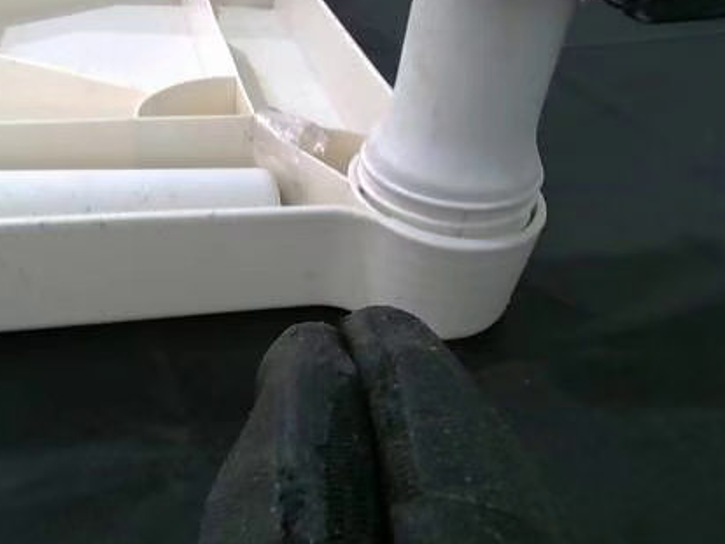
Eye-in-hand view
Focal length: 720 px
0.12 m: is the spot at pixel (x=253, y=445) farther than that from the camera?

No.

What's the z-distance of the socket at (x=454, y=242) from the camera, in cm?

Roughly 15.7 cm.

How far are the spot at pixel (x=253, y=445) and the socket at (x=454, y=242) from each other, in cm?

Roughly 9.5 cm.

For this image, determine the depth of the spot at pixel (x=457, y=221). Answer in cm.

Roughly 15.6 cm.

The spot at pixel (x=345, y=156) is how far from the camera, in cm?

Roughly 17.6 cm.

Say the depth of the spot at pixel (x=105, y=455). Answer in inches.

Roughly 5.6 in.

